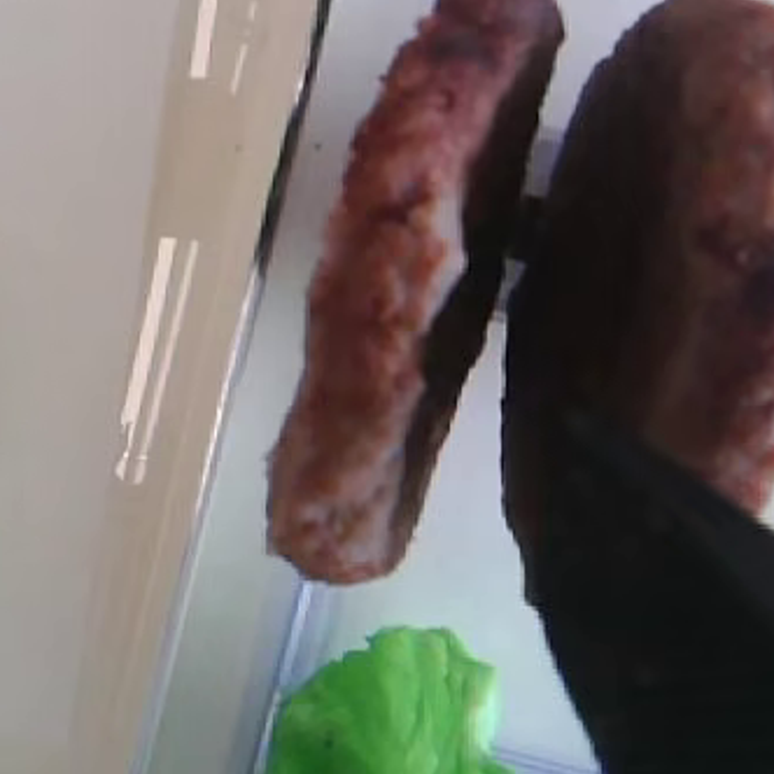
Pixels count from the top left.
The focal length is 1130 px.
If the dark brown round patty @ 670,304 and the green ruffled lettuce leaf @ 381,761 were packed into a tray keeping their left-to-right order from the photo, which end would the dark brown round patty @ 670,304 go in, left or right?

right

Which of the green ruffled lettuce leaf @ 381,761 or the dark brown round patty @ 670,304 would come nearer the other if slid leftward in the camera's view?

the dark brown round patty

